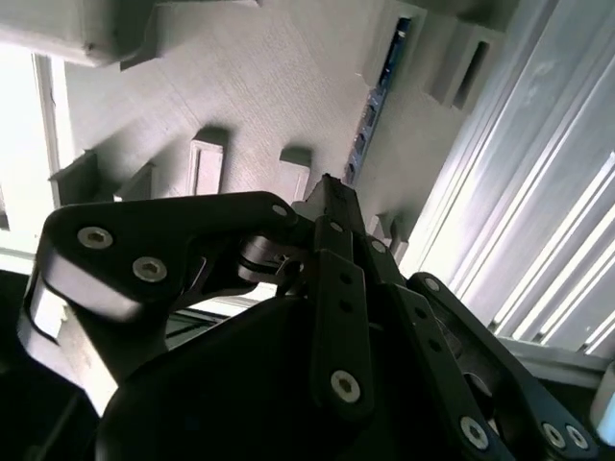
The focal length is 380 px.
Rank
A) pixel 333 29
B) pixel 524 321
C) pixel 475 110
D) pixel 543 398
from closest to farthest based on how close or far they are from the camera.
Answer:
pixel 543 398
pixel 333 29
pixel 475 110
pixel 524 321

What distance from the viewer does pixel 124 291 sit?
0.069m

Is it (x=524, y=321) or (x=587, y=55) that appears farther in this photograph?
(x=524, y=321)

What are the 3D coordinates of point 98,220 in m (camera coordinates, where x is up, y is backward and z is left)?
(0.002, -0.080, 0.044)

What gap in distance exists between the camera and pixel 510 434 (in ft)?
0.280

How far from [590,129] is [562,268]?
3.87 inches

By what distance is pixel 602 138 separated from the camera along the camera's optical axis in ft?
0.682

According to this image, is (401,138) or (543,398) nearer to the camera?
(543,398)

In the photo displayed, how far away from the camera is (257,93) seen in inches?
7.70

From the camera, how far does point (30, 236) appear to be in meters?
0.261

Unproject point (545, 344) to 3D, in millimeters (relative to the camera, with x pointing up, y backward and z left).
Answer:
(-92, -297, -188)

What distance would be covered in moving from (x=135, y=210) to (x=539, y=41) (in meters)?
0.201

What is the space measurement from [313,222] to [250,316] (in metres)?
0.051

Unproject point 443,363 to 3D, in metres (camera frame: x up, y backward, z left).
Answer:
(-0.029, -0.082, -0.030)

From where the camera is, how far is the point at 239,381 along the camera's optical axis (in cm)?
6.6

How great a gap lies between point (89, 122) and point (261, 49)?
104 mm

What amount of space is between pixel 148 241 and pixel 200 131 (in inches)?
5.47

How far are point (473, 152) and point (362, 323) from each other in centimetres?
16.7

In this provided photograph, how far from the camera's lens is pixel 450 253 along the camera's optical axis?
0.828 ft

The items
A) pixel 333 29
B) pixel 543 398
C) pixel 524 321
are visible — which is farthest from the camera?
pixel 524 321

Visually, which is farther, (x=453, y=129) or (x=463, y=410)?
(x=453, y=129)

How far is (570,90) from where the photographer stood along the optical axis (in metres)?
0.195

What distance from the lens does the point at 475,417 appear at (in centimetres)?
7.1
